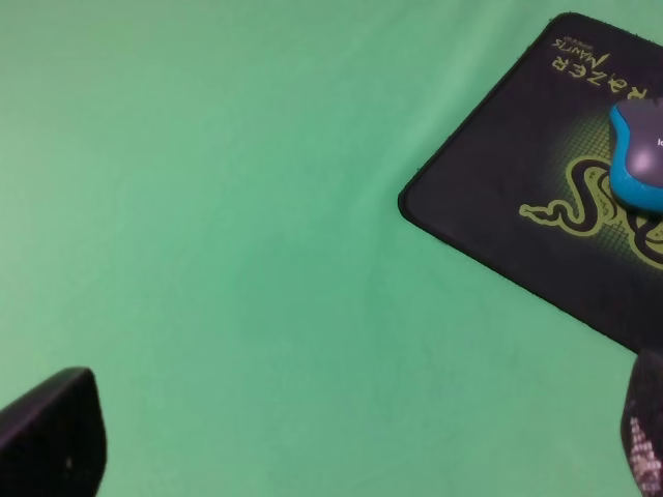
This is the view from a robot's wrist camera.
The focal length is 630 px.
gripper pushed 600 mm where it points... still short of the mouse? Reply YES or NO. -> NO
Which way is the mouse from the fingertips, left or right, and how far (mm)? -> 196 mm to the right
